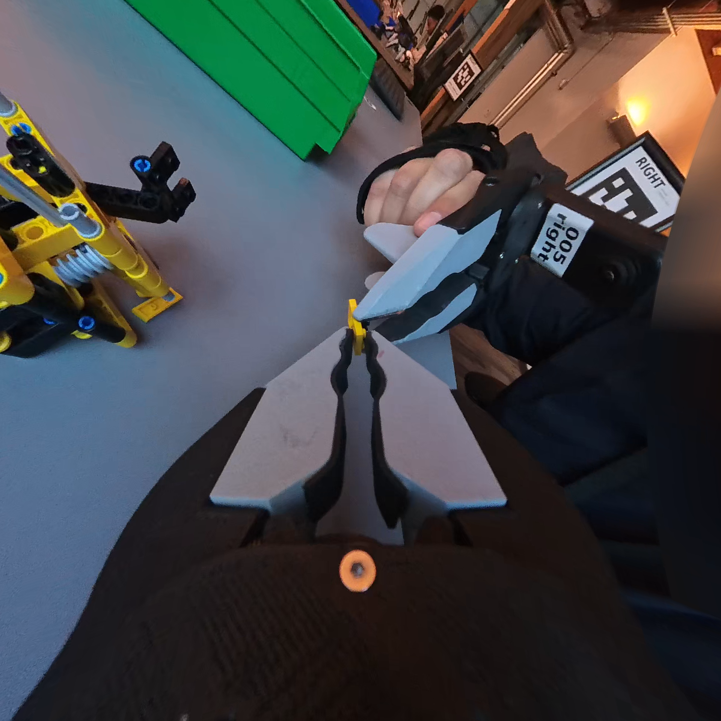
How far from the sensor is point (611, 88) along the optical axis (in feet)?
12.966

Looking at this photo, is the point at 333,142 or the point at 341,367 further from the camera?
the point at 333,142

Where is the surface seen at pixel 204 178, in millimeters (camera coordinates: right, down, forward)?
(-114, -134, 222)

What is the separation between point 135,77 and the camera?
0.226 meters

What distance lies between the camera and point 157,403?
13.2 centimetres

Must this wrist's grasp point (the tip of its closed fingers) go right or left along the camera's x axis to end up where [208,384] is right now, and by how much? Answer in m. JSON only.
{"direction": "left", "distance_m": 0.075}

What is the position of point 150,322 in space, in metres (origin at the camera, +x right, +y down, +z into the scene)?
(-0.102, -0.019, 0.146)

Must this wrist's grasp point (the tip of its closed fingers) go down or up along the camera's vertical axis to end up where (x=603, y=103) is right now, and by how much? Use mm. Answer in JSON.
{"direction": "up", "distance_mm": 3419}

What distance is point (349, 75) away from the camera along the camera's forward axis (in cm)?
27.6

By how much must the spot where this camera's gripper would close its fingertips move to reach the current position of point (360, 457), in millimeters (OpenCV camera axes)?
(0, 76, 37)

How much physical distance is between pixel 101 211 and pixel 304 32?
0.285 m

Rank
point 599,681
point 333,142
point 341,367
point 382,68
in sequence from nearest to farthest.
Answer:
point 599,681
point 341,367
point 333,142
point 382,68

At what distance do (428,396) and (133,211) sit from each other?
12.4cm

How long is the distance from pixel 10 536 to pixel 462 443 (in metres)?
0.134

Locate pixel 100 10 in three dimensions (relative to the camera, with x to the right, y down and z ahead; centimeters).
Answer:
(-20.5, -27.5, 23.8)

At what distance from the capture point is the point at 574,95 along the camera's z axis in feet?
14.458

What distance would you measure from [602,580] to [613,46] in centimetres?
698.2

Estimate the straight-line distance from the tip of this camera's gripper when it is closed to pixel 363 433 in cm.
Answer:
8.0

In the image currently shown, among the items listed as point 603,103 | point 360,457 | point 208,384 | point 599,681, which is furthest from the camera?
point 603,103

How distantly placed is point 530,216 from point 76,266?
23.1 cm

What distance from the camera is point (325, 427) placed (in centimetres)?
8.2

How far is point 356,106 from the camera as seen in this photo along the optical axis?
410 millimetres

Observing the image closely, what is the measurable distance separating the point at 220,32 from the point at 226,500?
1.291ft

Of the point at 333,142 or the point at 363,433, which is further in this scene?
the point at 333,142

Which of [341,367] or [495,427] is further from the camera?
[341,367]

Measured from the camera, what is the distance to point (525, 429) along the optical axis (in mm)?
351

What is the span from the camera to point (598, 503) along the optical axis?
0.875ft
